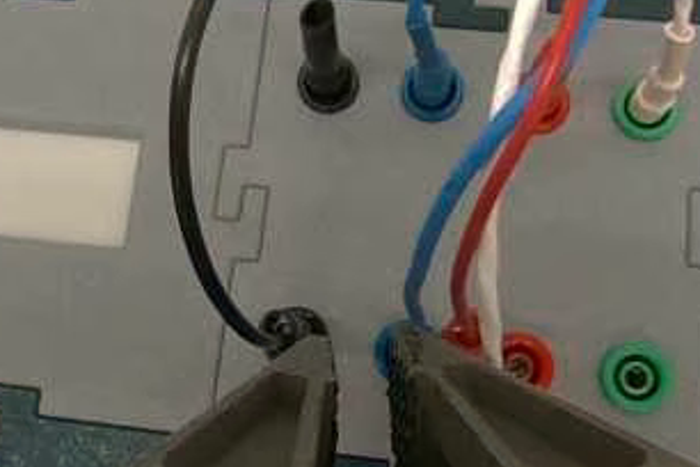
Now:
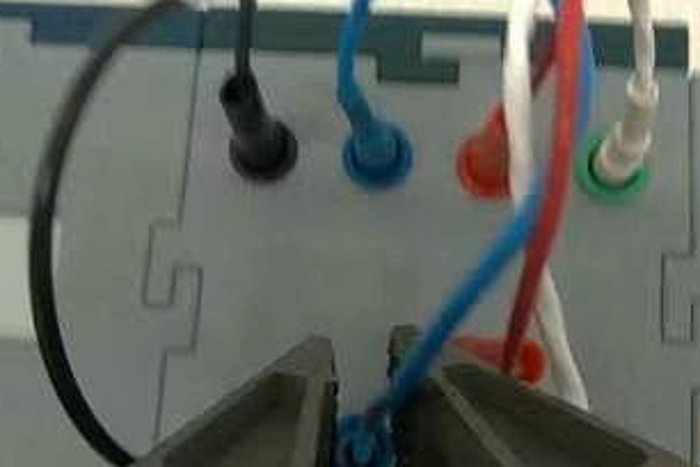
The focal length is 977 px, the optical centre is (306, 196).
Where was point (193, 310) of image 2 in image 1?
[259, 224]
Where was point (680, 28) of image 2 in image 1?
out of view
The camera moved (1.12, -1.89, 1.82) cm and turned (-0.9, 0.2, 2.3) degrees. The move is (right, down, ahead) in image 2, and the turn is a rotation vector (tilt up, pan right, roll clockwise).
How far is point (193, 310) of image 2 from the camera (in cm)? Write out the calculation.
Same point in image 1: (259, 224)
Lens distortion: small
Without the rotation = (259, 224) rotated by (0.9, -0.2, -2.3) degrees = (256, 211)
Shift in y = 211 − 310 = -99 px
Pixels from centre = 211 − 196 = 15 px
Depth = (focal length × move down − pixels from centre × move ahead) / shift = (977 × (-1.89) − 15 × 1.82) / (-99) = (-1846.53 − 27.3) / (-99) = -1873.83 / (-99) = 18.9 cm
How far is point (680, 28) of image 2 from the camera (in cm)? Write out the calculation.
Same point in image 1: out of view, so can't triangulate
Estimated depth ≈ 19.2 cm
